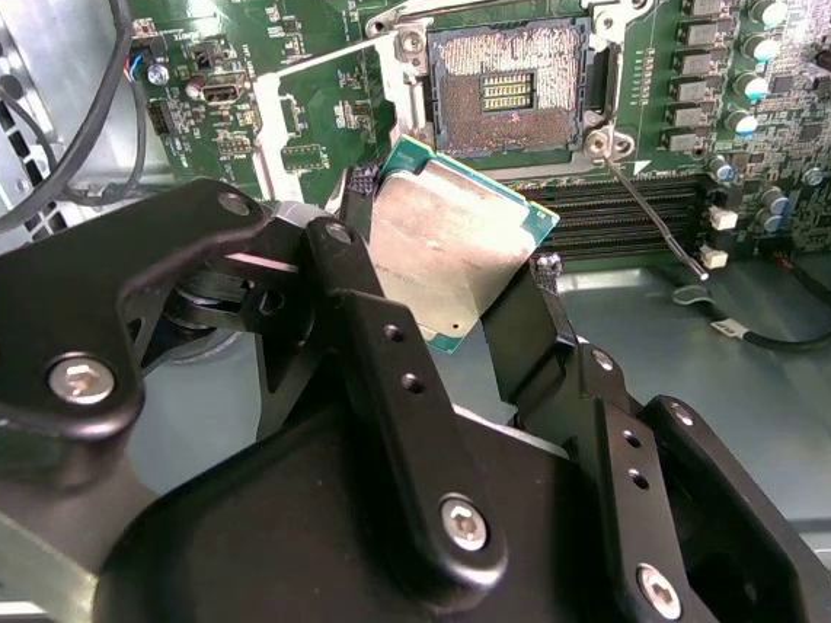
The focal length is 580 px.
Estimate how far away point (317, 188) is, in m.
0.250
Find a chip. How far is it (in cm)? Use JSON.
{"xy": [456, 251], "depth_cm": 14.7}
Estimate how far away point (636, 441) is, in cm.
9.8
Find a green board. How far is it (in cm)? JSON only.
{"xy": [288, 10], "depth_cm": 20.8}
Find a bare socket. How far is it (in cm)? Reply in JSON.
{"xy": [508, 83], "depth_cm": 21.9}
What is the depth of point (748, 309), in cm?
24.5
